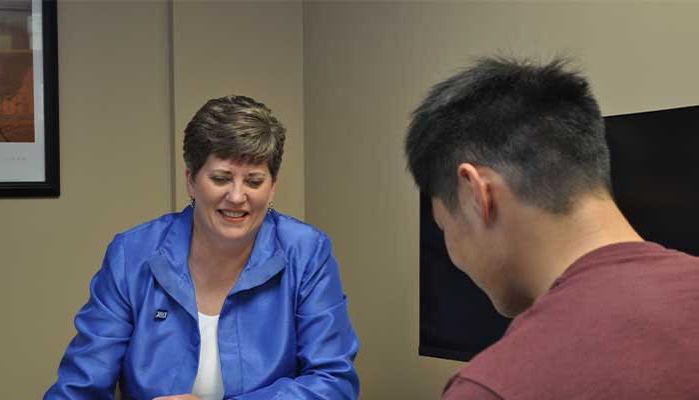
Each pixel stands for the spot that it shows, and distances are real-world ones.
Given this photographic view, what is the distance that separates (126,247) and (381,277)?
3.40 ft

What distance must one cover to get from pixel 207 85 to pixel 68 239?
786 mm

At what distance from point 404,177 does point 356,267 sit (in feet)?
1.58

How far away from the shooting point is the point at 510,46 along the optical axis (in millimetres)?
2172

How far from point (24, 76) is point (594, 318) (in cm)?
266

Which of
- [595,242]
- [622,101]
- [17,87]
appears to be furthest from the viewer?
[17,87]

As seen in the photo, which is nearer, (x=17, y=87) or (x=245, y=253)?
(x=245, y=253)

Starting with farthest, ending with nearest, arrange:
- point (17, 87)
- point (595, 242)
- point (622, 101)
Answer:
point (17, 87) → point (622, 101) → point (595, 242)

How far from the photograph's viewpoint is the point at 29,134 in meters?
2.96

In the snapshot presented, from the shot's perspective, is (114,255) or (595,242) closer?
(595,242)

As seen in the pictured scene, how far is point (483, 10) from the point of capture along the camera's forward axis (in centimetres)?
229

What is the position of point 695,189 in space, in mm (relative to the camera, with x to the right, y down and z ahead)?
(634, -19, 1472)

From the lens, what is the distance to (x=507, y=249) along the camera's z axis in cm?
93

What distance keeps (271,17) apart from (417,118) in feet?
7.85

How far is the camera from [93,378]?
6.17 ft

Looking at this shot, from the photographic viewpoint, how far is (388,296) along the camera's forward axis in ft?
9.04

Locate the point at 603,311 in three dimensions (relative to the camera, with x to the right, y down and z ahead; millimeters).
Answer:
(241, 106, 762)

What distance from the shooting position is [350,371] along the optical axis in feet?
6.39

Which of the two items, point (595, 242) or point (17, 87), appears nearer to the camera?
point (595, 242)

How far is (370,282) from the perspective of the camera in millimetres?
2865

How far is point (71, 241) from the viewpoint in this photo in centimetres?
302

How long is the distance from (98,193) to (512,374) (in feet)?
8.40

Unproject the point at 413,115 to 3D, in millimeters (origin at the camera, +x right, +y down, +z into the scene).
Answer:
(81, -107, 1016)
